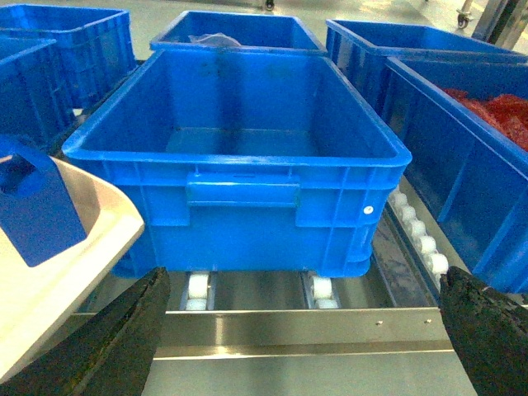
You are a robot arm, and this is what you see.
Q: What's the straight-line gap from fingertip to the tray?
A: about 0.237 m
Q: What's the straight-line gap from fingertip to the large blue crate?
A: about 0.197 m
